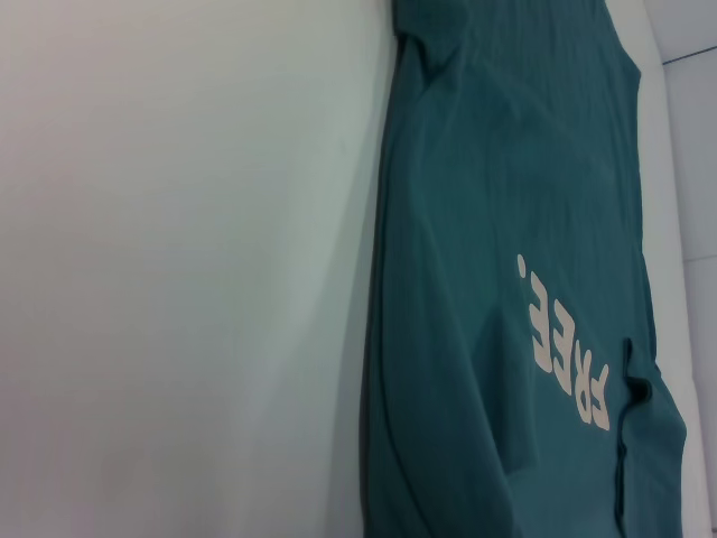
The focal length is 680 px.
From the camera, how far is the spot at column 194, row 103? 17.7 centimeters
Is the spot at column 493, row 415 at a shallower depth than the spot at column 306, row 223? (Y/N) N
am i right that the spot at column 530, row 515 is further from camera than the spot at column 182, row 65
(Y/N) Y
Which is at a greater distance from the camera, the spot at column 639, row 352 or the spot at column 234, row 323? The spot at column 639, row 352
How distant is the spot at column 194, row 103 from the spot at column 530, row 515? 25.3 centimeters
